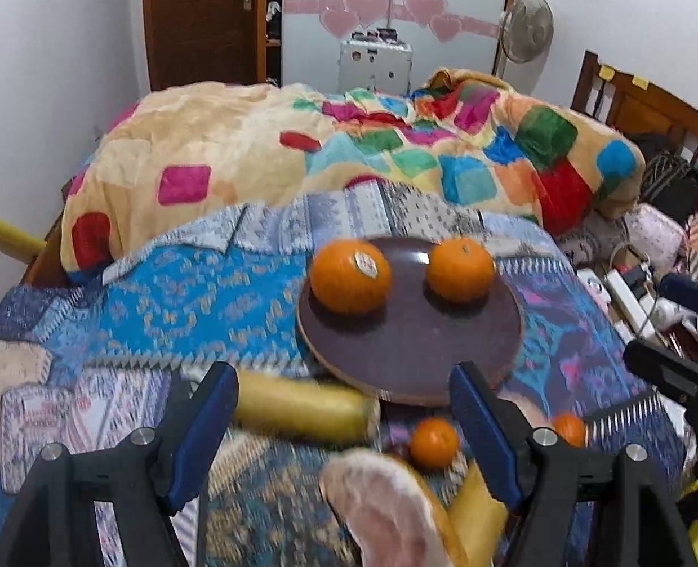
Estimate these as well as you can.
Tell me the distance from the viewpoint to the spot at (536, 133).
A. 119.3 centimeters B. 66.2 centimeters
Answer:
B
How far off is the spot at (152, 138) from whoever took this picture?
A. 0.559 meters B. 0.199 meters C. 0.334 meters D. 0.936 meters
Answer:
A
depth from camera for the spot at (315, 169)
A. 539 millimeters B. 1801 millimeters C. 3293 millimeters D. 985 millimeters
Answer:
A
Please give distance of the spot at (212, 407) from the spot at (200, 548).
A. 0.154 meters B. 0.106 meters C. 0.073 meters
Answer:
A
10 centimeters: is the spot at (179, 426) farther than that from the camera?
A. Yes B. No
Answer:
B
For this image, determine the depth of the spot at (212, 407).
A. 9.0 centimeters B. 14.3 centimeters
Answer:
A
